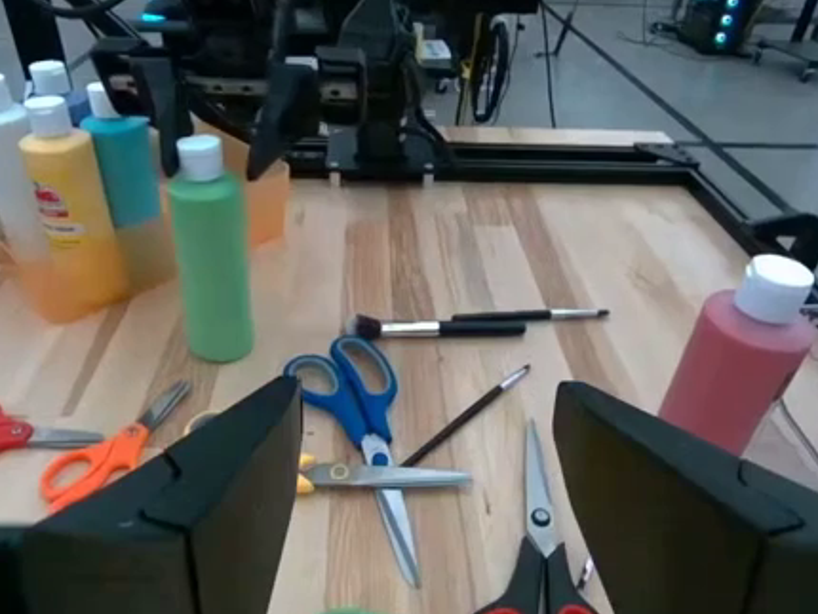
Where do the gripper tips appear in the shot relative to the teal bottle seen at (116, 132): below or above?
below
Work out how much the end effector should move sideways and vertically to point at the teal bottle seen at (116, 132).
207 millimetres left, 11 millimetres up
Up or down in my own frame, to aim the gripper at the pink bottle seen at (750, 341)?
down
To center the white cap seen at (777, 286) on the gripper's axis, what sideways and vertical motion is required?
172 millimetres right, 36 millimetres down
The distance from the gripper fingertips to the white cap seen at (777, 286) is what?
242 millimetres
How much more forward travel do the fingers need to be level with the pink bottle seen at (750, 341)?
164 millimetres
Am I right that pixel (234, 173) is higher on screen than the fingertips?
yes
